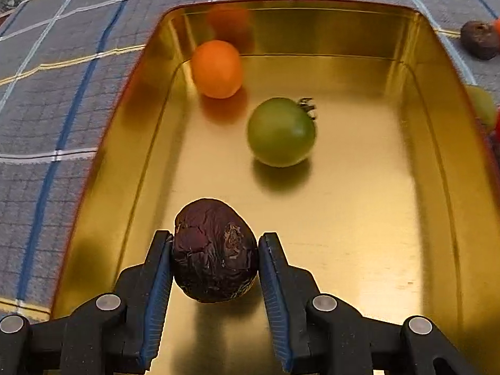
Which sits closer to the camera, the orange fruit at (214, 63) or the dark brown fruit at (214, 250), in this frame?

The dark brown fruit.

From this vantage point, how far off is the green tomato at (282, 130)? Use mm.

About 155mm.

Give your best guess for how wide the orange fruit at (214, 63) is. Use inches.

About 1.2in.

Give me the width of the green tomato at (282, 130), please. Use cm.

About 3.5cm.

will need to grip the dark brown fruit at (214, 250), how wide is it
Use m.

About 0.030m.

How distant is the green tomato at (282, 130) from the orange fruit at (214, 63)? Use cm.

About 6.5cm.

